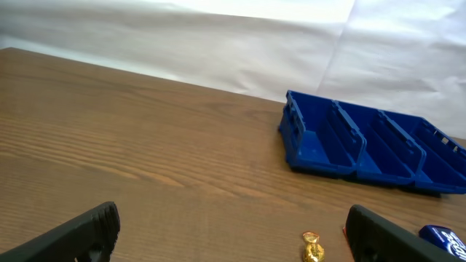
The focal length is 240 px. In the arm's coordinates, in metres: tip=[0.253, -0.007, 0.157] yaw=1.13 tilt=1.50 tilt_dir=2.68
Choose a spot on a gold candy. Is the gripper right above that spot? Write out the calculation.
Gold candy: at (313, 248)
Spot straight below the gripper: below the image
Gap right in the image ≈ 0.121 m
Gap up in the image ≈ 0.098 m
Image right, in the arm's axes = (cos(yaw), sin(yaw)) = (cos(1.13), sin(1.13)) = (0.427, 0.904)
Image up, in the arm's axes = (-sin(yaw), cos(yaw)) = (-0.904, 0.427)
Move = gap right × image right + gap up × image up = 0.121 × (0.427, 0.904) + 0.098 × (-0.904, 0.427) = (-0.037, 0.151) m
New position = tip + move = (0.253, -0.007) + (-0.037, 0.151) = (0.216, 0.144) m
Distance to move = √((-0.037)² + 0.151²) = 0.155 m
Lined up (within 0.02 m)? 0.155 ≥ 0.02, so no
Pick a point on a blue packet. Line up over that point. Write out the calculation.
Blue packet: at (444, 238)
Spot straight below the gripper: below the image
Gap right in the image ≈ 0.298 m
Gap up in the image ≈ 0.136 m
Image right, in the arm's axes = (cos(yaw), sin(yaw)) = (cos(1.13), sin(1.13)) = (0.427, 0.904)
Image up, in the arm's axes = (-sin(yaw), cos(yaw)) = (-0.904, 0.427)
Move = gap right × image right + gap up × image up = 0.298 × (0.427, 0.904) + 0.136 × (-0.904, 0.427) = (0.004, 0.327) m
New position = tip + move = (0.253, -0.007) + (0.004, 0.327) = (0.257, 0.320) m
Distance to move = √(0.004² + 0.327²) = 0.327 m
Lined up before moving (within 0.02 m)? 0.327 ≥ 0.02, so no
